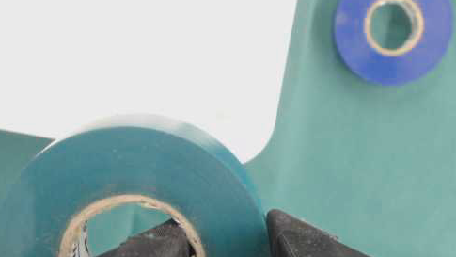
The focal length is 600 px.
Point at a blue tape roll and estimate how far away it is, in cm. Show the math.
Location: (383, 67)
Opposite edges: (335, 36), (450, 36)
Span in the image = 450 − 335 = 115 px
Real span ≈ 7.3 cm
Depth = focal length × real span / span in the image = 600 × 7.3 / 115 = 38.1 cm
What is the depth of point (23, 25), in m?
0.402
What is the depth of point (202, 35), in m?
0.400
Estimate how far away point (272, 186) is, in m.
0.421
